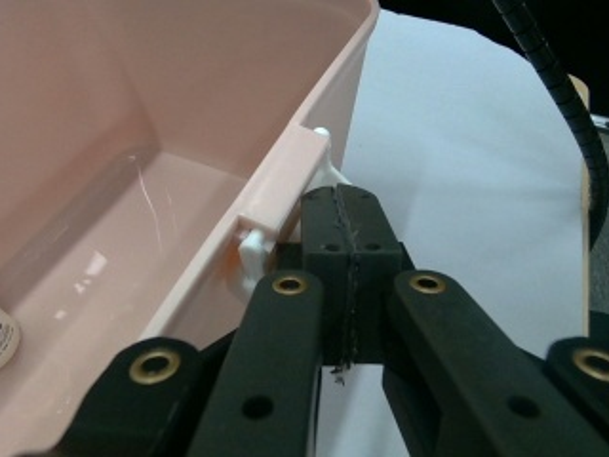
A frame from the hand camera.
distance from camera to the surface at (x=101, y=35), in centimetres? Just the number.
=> 21.8
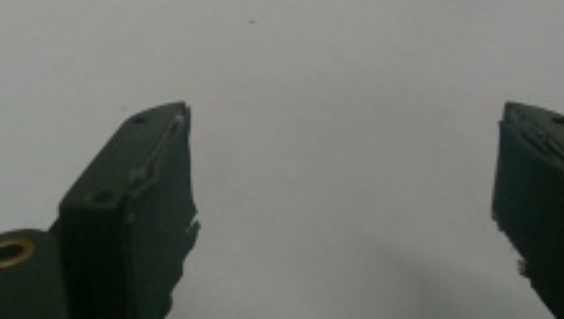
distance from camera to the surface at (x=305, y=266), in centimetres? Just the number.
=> 13.1
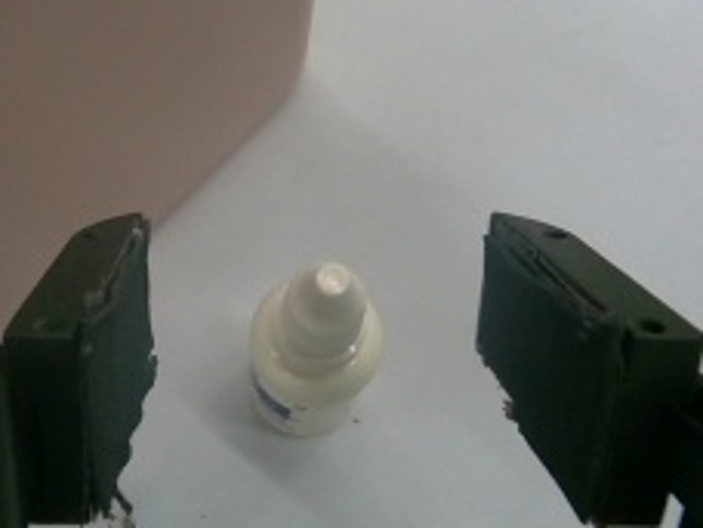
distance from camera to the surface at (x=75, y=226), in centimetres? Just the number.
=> 16.6
